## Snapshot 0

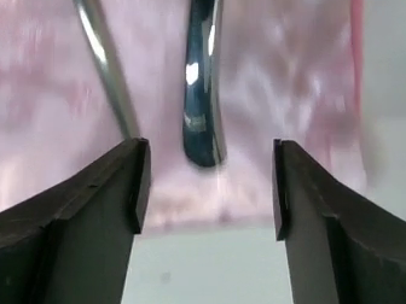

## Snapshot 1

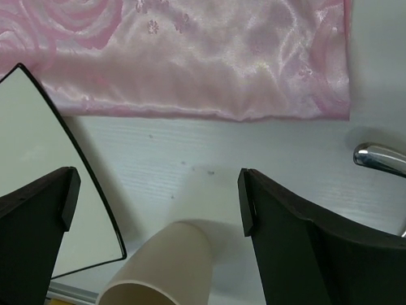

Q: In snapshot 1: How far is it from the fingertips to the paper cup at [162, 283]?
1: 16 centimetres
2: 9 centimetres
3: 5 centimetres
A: 2
